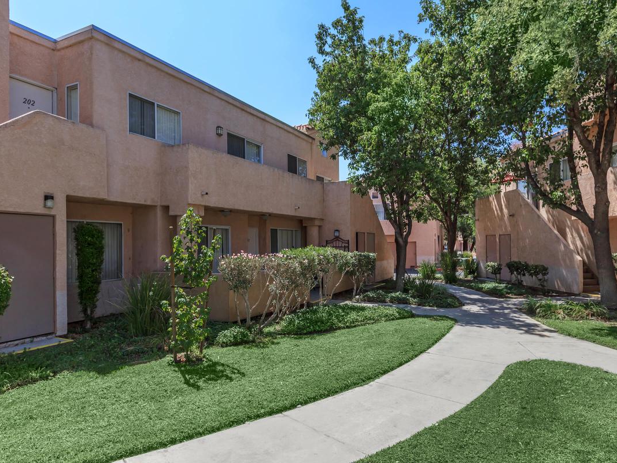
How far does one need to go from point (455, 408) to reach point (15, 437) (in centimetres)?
493

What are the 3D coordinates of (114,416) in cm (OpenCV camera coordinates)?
(-226, 215, 445)

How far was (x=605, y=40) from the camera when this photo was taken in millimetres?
8111

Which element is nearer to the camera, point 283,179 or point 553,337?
point 553,337

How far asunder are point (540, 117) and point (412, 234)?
26.9 meters

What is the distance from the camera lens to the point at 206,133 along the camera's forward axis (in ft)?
42.7

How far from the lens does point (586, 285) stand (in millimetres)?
15395

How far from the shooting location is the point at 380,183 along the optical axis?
1341cm

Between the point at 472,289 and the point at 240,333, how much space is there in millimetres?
13311

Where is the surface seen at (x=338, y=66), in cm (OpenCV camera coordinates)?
(120, -655, 1523)

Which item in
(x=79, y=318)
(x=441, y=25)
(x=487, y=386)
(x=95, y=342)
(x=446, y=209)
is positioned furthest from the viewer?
(x=446, y=209)

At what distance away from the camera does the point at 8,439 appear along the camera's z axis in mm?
3960

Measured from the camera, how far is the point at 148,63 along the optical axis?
10.8m

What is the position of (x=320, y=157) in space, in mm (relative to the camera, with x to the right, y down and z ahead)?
(670, -4036, 20953)

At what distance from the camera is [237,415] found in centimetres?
445

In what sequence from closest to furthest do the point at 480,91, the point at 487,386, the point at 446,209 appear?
the point at 487,386, the point at 480,91, the point at 446,209

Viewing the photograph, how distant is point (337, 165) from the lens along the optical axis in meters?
23.3

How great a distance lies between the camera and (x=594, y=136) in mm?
11929

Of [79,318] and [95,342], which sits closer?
[95,342]

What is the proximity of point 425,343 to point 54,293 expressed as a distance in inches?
312

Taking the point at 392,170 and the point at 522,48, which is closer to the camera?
the point at 522,48

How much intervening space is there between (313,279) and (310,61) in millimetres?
10694

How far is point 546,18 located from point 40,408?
12.0 m
